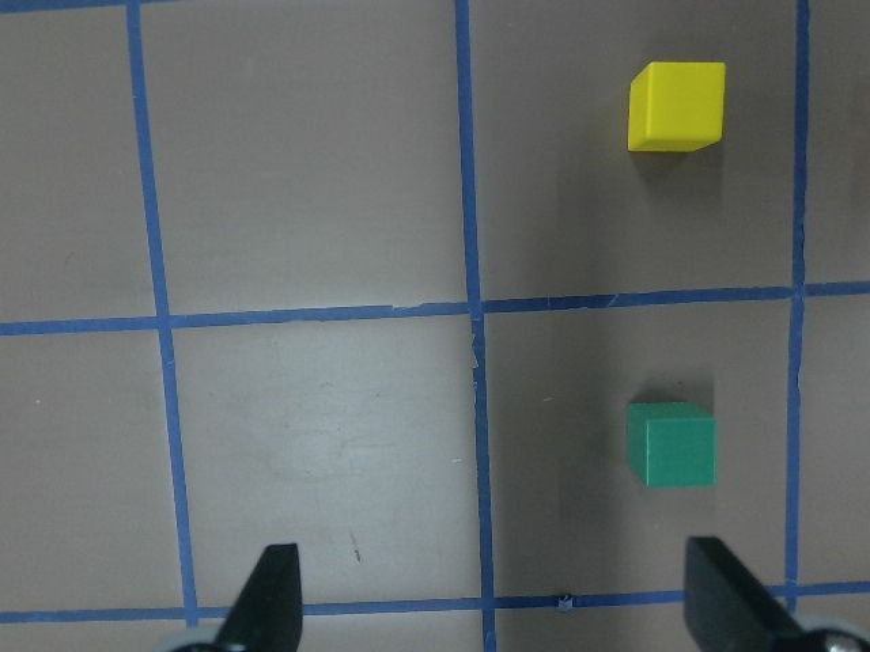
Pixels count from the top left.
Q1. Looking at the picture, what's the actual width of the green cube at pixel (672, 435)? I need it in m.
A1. About 0.061 meters, judging by the image.

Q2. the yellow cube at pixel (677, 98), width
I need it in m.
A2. Maybe 0.060 meters.

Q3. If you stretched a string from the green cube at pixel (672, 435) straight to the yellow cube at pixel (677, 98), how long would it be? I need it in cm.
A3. That's roughly 22.9 centimeters.

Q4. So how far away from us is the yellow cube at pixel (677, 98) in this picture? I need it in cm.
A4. Depth: 41.3 centimeters.

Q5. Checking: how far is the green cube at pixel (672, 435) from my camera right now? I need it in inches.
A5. 17.4 inches from the camera.

